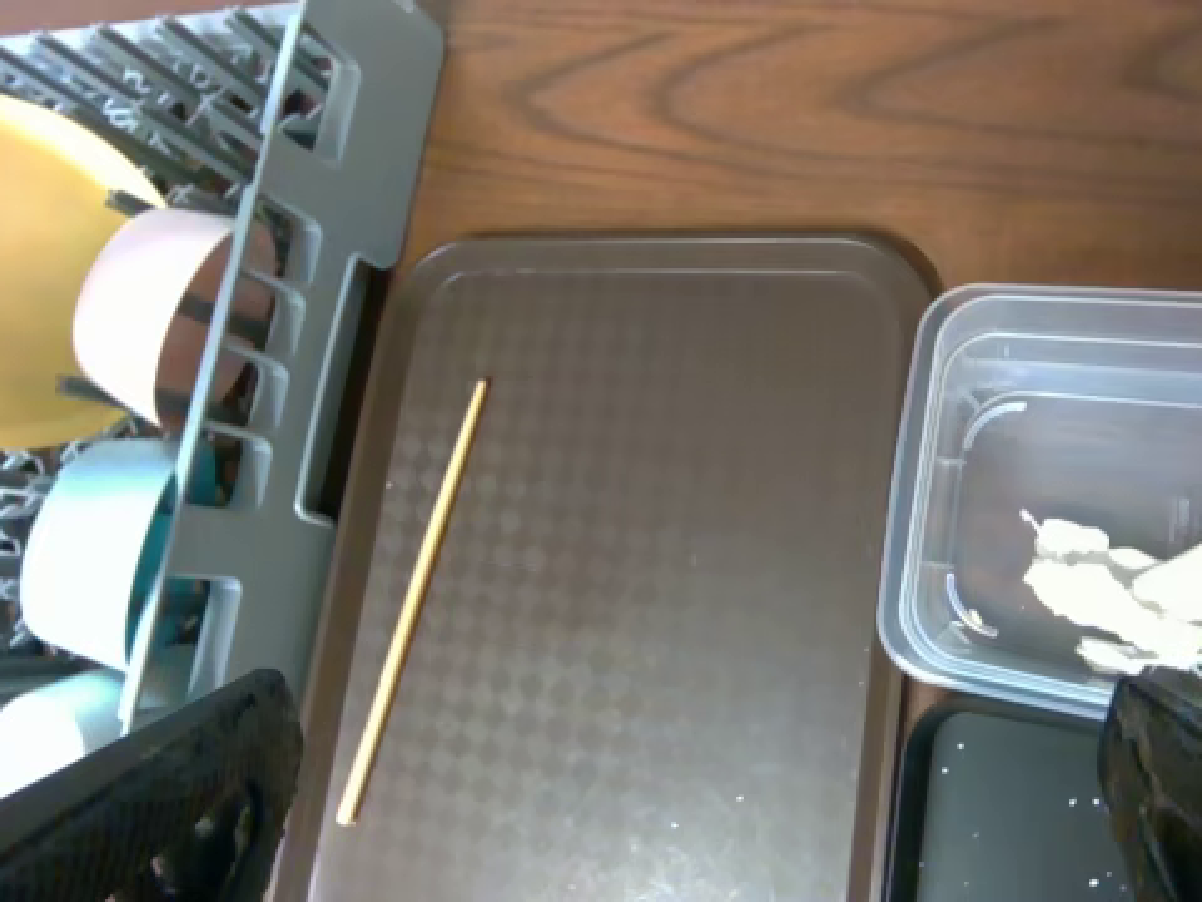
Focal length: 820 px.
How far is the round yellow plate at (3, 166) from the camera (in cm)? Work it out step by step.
Physical span ≈ 17.7 cm
Edges: (28, 103), (28, 447)
Apparent span = 447 - 103 = 344 px
Distance from the camera = focal length × physical span / apparent span = 820 × 17.7 / 344 = 42.2 cm
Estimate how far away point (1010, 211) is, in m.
0.38
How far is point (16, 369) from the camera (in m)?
0.42
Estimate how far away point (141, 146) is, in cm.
48.2
